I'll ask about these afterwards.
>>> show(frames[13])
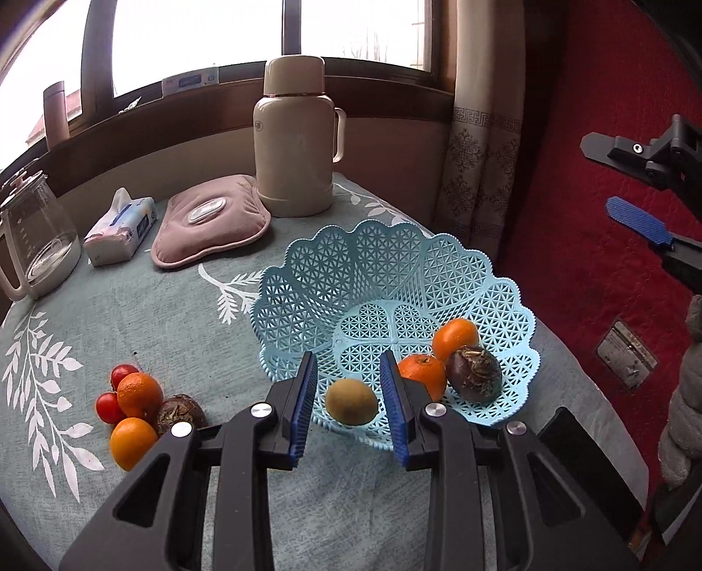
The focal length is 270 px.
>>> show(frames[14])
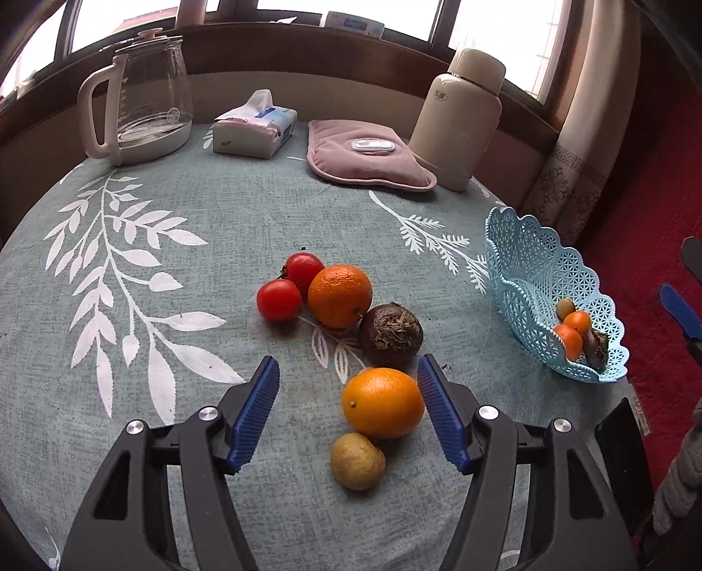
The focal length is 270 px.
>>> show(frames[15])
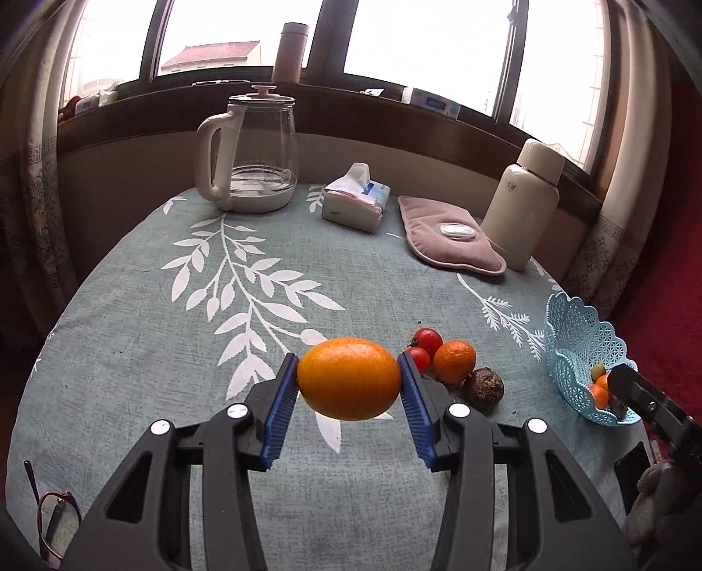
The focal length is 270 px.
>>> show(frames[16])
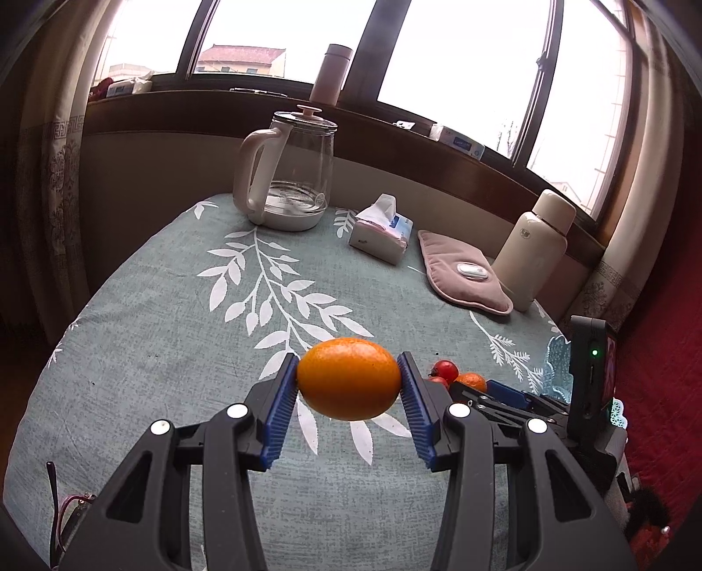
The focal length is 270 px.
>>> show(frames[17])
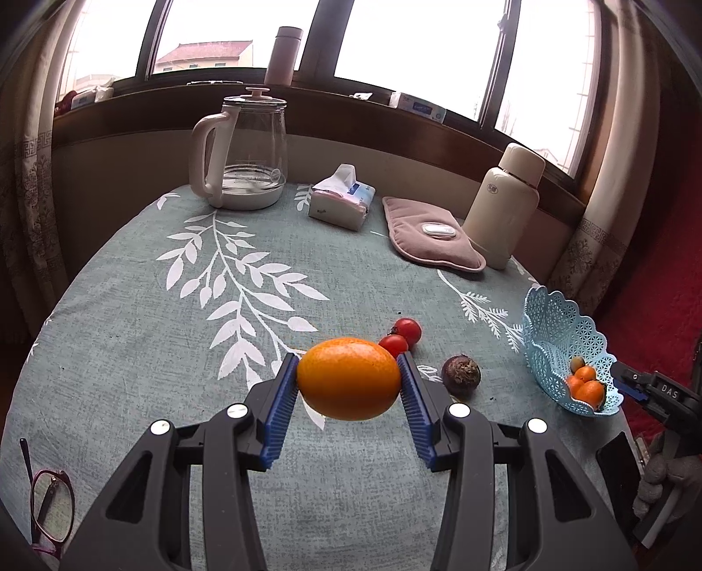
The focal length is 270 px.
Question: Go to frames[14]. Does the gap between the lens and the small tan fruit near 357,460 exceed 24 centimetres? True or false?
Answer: False.

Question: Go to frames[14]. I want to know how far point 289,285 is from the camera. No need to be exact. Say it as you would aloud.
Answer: Sixteen centimetres.

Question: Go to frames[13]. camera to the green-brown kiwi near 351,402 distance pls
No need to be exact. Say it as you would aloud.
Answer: Eleven centimetres.

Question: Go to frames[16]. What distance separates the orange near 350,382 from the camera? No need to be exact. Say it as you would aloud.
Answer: Ten centimetres.

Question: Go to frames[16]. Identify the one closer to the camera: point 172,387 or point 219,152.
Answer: Point 172,387.

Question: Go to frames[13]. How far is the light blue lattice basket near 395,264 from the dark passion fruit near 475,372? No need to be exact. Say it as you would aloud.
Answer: Fifteen centimetres.

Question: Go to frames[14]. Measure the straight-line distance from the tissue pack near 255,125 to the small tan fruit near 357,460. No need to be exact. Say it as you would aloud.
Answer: Thirty-six centimetres.

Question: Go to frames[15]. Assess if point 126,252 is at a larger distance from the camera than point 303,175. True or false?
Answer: False.

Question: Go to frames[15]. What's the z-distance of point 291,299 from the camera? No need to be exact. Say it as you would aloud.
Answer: Twenty-seven centimetres.

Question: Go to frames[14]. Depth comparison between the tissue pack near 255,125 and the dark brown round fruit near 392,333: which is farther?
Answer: The tissue pack.

